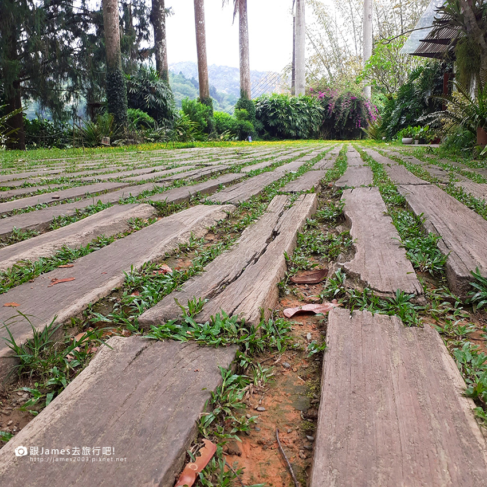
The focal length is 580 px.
### Which is closer to where the photo was taken from, the surface at (x=21, y=368) or the wooden plank pathway at pixel (x=377, y=246)?
[A] the surface at (x=21, y=368) [B] the wooden plank pathway at pixel (x=377, y=246)
A

### Is the weathered wooden plank at pixel (x=221, y=267) more remote from the camera than the surface at (x=83, y=401)?
[A] No [B] Yes
B

### Please tell me the depth of the surface at (x=13, y=356) as seen from the camera.
[A] 0.66 m [B] 1.29 m [C] 2.55 m
B

### What's the distance from my viewpoint to the surface at (x=167, y=351)?
[A] 2.61 m [B] 5.19 m [C] 1.31 m [D] 0.66 m
C

### How much distance lies between the weathered wooden plank at pixel (x=221, y=267) and the wooden plank pathway at pixel (x=377, y=246), point to point?
[A] 1.03 m [B] 0.13 m [C] 0.52 m [D] 0.26 m
C

### Give an estimate of the distance between the surface at (x=83, y=401) and the surface at (x=13, y=356).
[A] 0.14 m [B] 0.23 m
B

